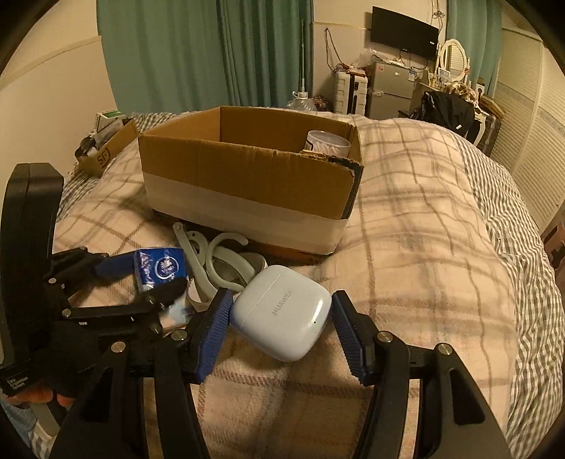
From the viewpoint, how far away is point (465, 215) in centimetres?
21.3

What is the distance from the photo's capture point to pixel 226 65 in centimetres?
170.1

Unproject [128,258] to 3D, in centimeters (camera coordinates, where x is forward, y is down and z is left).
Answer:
(15.9, 1.9, 13.7)

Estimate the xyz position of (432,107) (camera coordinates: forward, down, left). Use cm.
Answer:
(93.6, -80.4, -93.2)

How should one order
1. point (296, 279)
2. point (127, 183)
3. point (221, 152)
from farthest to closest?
point (127, 183), point (221, 152), point (296, 279)

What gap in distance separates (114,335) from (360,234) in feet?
0.714

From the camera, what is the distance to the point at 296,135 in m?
0.299

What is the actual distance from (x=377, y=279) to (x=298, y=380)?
90 mm

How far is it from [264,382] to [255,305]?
49mm

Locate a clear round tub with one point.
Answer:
(327, 141)

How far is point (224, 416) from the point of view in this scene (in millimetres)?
91

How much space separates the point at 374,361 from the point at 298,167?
0.425 ft

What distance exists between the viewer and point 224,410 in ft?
0.307

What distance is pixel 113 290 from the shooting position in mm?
154

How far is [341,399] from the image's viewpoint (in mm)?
85

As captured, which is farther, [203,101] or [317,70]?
[317,70]

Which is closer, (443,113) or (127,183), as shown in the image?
(127,183)

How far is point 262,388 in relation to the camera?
0.101m
